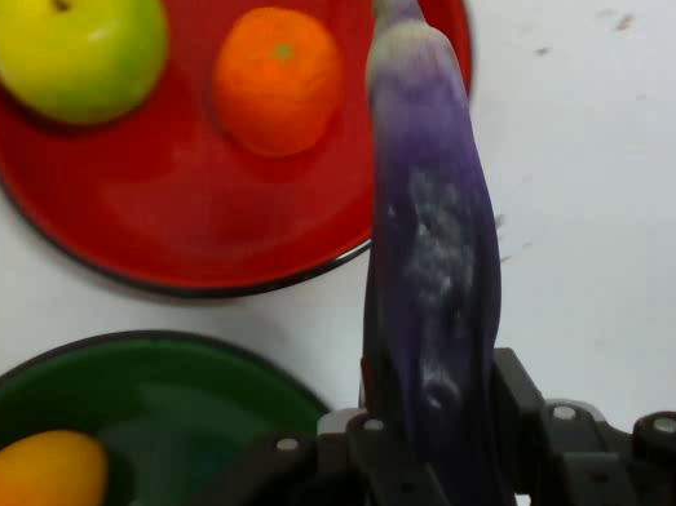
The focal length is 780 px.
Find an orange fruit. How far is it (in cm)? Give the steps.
Location: (279, 75)
Endpoints: (215, 82), (341, 82)
Size in pixels = 341 - 215 = 126 px
Real size ≈ 5.9 cm
Distance from the camera = focal length * real size / size in pixels = 780 * 5.9 / 126 = 36.5 cm
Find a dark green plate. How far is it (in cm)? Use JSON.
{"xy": [173, 403], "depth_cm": 36.3}
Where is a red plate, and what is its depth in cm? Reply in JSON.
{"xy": [158, 203], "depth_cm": 39.0}
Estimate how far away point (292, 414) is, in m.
0.345
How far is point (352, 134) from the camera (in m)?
0.396
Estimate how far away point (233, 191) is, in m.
0.391
